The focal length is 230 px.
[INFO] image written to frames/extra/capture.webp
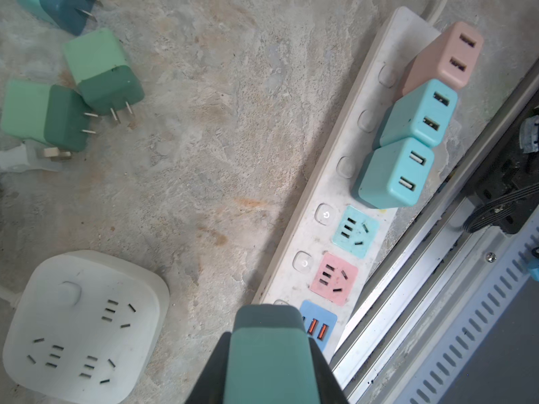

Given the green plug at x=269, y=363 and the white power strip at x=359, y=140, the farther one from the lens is the white power strip.
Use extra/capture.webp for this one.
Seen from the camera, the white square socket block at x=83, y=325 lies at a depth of 16.0 centimeters.
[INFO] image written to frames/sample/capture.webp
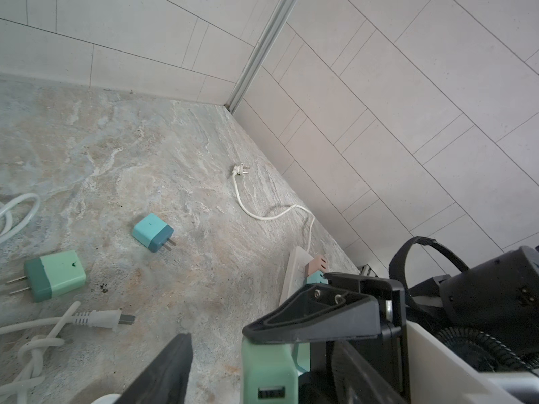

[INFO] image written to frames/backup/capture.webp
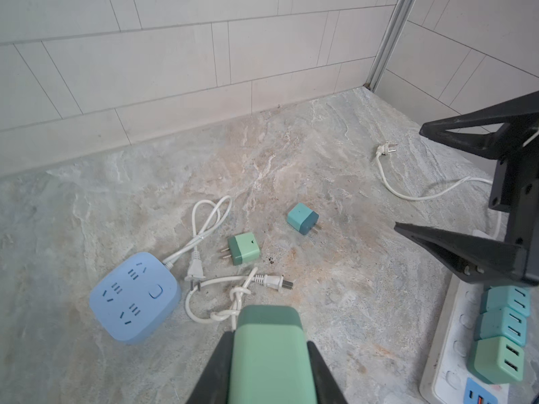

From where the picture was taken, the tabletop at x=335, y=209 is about 46.6 centimeters away.
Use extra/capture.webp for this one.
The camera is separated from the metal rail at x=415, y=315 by 23.4 centimeters.
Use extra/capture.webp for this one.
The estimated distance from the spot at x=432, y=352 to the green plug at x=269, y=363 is 25.6 centimeters.
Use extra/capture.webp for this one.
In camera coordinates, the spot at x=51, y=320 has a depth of 15.7 centimeters.
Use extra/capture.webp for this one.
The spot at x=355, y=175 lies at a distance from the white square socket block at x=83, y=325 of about 24.2 centimeters.
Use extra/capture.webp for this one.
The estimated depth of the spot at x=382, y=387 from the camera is 22.2 centimeters.
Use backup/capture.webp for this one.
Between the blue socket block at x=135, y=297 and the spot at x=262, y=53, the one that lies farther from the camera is the spot at x=262, y=53.
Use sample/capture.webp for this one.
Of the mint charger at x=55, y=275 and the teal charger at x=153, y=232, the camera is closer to the mint charger.
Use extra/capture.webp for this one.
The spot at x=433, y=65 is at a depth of 16.8 centimeters.
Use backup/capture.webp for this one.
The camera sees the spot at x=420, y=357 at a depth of 31.8 centimeters.
